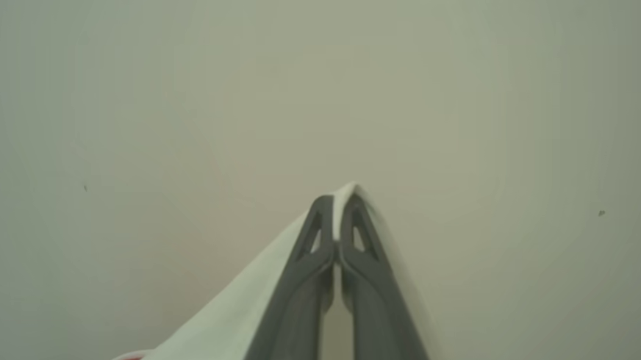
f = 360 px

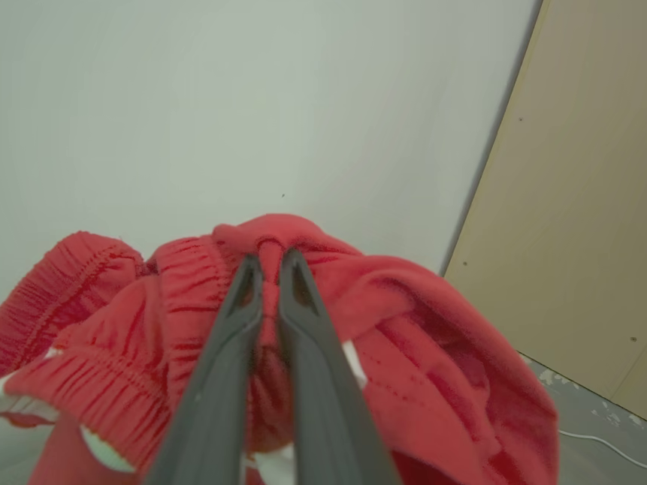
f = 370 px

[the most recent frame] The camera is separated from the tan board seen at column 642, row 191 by 33.1 in.
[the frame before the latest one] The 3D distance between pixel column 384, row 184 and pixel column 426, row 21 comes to 6.5 in.
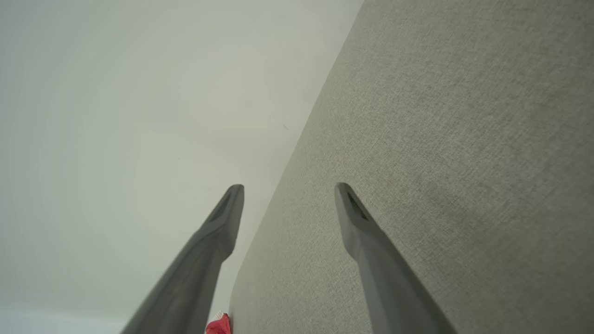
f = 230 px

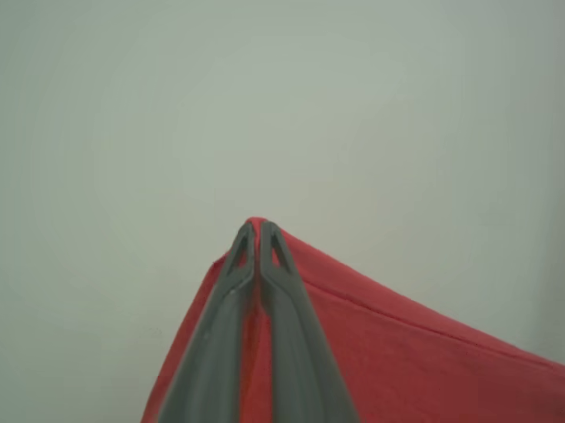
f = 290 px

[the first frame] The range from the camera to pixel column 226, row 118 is 16.4 in.
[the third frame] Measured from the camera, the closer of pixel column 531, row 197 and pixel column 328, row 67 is pixel column 531, row 197.
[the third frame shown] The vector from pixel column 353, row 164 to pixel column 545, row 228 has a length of 5.9 in.
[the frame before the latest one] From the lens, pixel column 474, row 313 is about 4.7 in away.
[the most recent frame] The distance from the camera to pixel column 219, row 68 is 13.5 in.
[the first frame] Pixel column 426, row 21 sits 13.9 in from the camera.
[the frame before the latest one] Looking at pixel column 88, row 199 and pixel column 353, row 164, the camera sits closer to pixel column 353, row 164.
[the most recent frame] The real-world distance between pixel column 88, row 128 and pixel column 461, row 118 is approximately 20.8 in.
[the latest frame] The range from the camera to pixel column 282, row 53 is 15.0 in.
